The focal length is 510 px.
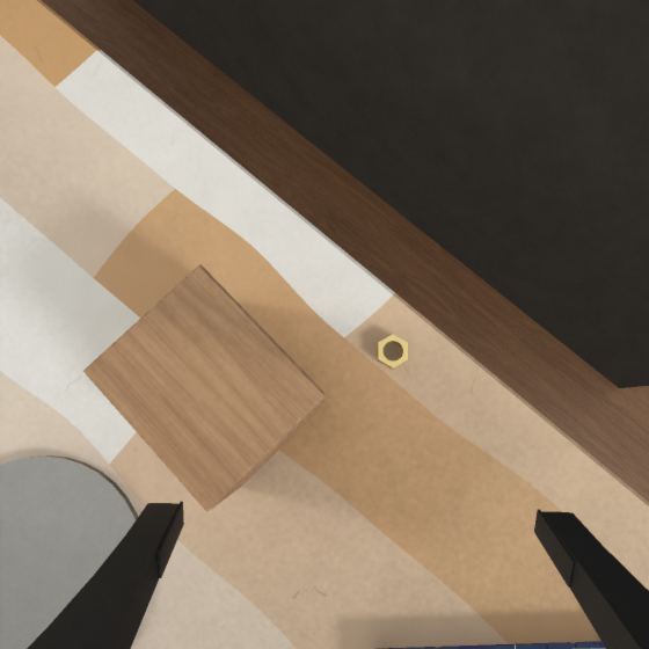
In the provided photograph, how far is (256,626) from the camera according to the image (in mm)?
211

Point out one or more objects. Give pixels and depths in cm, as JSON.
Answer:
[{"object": "block", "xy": [206, 387], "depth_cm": 17.0}, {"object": "coaster", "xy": [52, 539], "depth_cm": 21.5}, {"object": "nut", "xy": [396, 342], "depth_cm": 22.5}]

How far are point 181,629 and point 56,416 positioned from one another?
0.106 m

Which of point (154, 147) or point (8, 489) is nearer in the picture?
point (8, 489)

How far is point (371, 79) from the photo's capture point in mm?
787

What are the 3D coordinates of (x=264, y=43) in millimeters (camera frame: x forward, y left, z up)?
(936, 109, 513)

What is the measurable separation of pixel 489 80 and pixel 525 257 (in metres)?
0.361

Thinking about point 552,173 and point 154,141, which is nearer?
point 154,141

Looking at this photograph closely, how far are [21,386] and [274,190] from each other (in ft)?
3.161

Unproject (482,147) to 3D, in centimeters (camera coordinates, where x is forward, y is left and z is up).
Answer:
(72.8, -22.5, 25.1)

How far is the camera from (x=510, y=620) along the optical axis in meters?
0.209

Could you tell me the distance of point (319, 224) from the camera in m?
1.121

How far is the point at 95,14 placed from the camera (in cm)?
122.7

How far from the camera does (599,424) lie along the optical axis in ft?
3.389

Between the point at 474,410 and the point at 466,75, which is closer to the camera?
the point at 474,410

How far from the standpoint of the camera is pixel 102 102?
0.255 meters

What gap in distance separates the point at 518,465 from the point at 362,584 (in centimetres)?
8.3

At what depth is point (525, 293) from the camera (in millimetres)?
1001
